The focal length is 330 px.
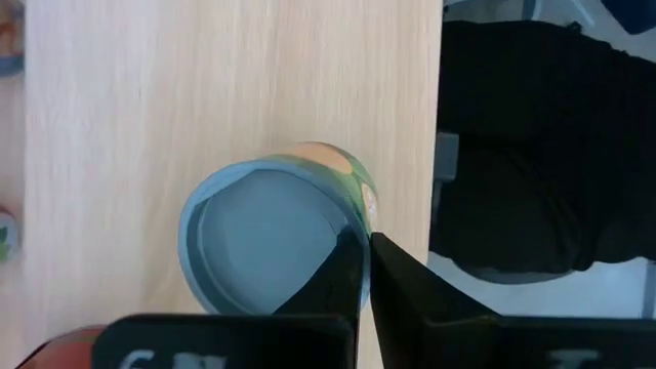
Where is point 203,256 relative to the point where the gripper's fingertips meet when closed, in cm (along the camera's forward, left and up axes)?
(0.2, 5.3, -0.4)

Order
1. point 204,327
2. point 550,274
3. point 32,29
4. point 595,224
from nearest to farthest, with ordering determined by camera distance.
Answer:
point 204,327 < point 32,29 < point 595,224 < point 550,274

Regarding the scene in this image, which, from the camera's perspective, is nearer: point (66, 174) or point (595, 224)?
point (66, 174)

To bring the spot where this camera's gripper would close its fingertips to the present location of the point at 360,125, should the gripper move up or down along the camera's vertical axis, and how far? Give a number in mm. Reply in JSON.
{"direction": "up", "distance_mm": 53}

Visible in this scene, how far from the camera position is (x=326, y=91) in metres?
0.17

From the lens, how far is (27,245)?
0.14 m

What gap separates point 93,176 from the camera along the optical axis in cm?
15.0

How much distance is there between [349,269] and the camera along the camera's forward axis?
0.256 feet

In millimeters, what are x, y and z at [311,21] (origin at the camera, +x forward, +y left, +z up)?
(170, 10, 86)

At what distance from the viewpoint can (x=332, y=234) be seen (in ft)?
0.35

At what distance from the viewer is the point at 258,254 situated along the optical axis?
0.11m

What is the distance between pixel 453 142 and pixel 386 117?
0.14m

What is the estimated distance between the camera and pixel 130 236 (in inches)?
6.10

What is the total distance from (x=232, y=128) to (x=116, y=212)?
0.07 meters

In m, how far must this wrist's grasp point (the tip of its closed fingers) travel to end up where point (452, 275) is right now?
1.14

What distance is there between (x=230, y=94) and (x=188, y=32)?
0.112ft

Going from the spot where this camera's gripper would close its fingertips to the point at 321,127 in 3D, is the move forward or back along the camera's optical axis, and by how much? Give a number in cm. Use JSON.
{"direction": "forward", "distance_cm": 6.5}

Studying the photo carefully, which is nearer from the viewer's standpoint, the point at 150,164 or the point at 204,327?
the point at 204,327

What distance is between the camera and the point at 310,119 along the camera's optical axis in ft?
0.57

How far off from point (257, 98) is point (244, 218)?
80mm

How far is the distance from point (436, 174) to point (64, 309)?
0.882ft

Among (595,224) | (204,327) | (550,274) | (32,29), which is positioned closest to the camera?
(204,327)

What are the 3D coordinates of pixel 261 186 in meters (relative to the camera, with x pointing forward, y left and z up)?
(0.105, 0.022, 0.001)

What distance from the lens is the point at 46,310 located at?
0.15 meters

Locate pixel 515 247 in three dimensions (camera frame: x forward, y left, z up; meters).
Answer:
(0.510, -0.285, -0.092)

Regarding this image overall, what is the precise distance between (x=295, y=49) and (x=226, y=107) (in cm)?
4.6
